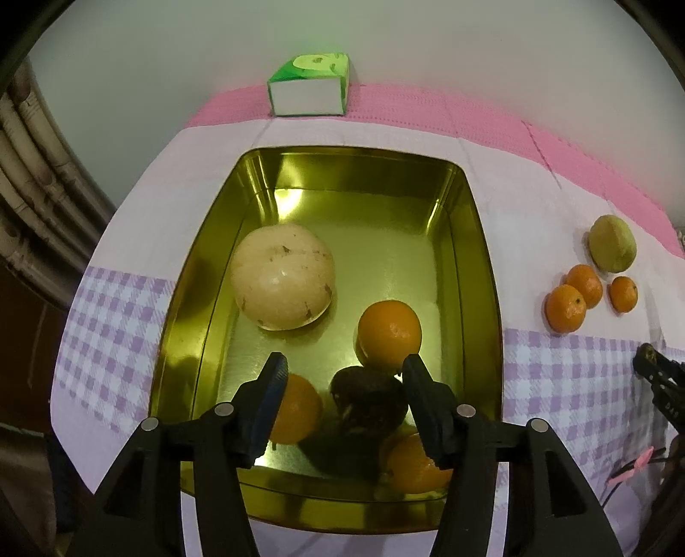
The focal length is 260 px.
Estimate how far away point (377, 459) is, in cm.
13.4
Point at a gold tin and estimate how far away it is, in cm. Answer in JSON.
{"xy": [488, 274], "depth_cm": 13.4}
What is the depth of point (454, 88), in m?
0.32
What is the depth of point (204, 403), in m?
0.14
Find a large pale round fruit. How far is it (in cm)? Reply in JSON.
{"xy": [282, 276], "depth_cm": 13.5}
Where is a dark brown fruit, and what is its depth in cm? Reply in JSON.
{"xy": [367, 398], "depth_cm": 12.3}
